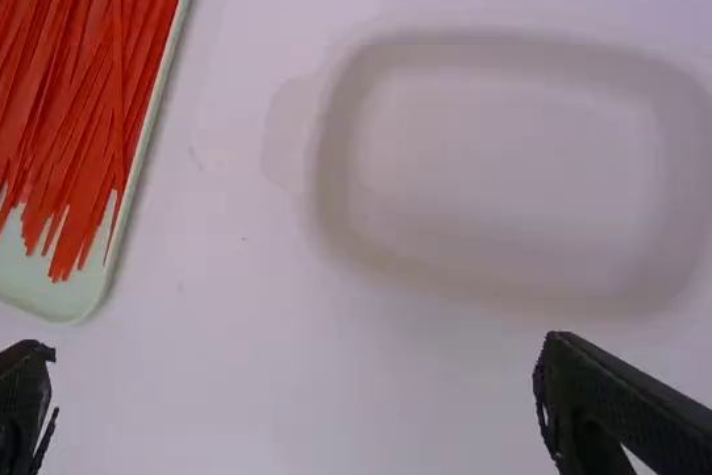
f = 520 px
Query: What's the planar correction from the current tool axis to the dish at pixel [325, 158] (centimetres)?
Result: right by 1.7, down by 4.1
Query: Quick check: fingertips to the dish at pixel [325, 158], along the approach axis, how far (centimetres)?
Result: 18.9
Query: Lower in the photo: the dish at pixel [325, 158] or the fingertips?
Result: the fingertips
